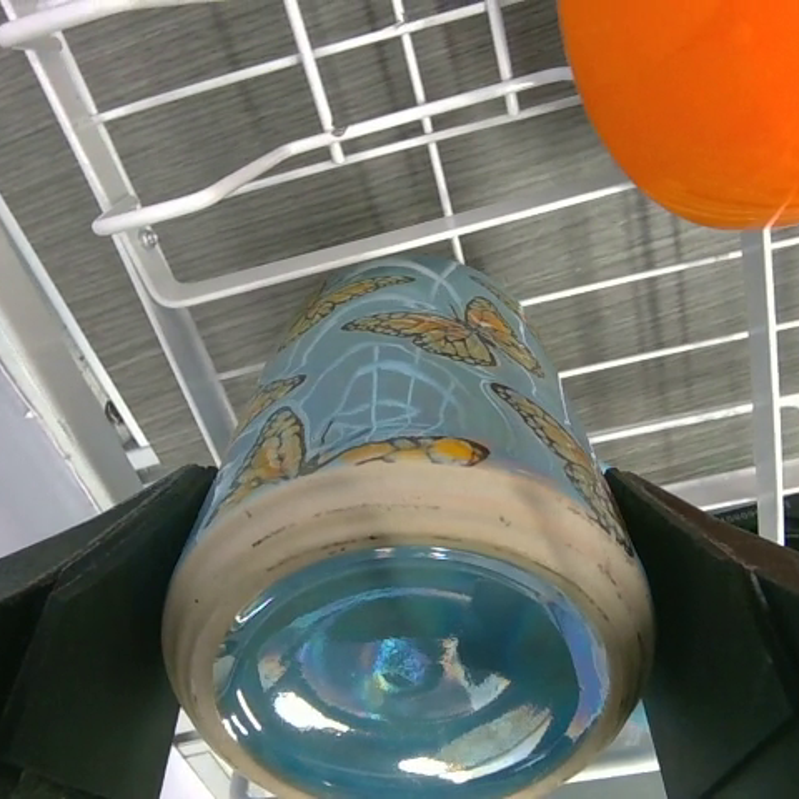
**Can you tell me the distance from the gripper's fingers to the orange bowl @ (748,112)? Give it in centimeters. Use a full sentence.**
Right now, the orange bowl @ (748,112) is 9.8 centimeters from the gripper tips.

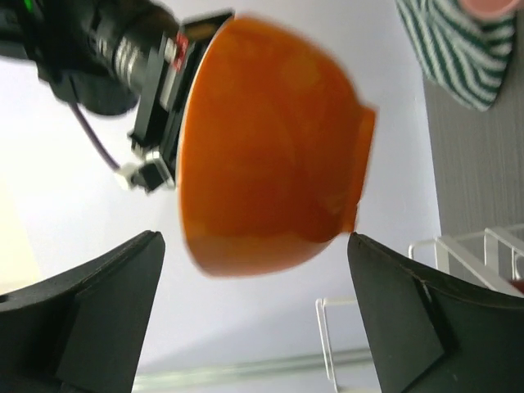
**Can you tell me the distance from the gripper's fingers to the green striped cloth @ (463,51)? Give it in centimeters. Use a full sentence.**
Right now, the green striped cloth @ (463,51) is 35.3 centimeters from the gripper tips.

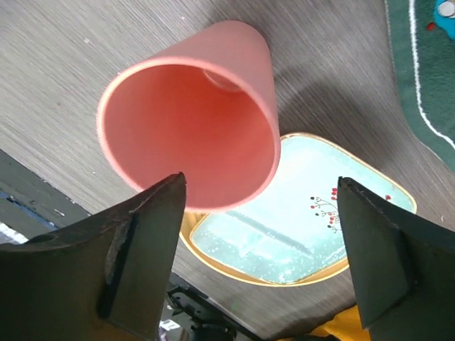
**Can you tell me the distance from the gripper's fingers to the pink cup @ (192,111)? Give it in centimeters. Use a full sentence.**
Right now, the pink cup @ (192,111) is 10.4 centimeters from the gripper tips.

